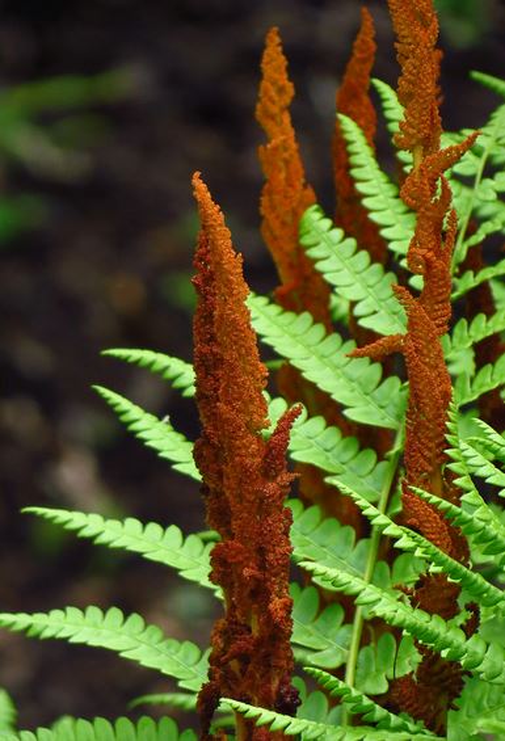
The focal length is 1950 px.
The distance from the camera to the fern stem at (371, 565) exceeds that to the fern leaflet at (316, 727) by one hundred twenty-four millimetres.
For the spot at pixel (163, 542) versus the rust-colored fertile spike at (240, 484), the deeper object is the spot at pixel (163, 542).
Comparing the spot at pixel (343, 232) and the spot at pixel (428, 361), the smaller distance from the camera belongs to the spot at pixel (428, 361).
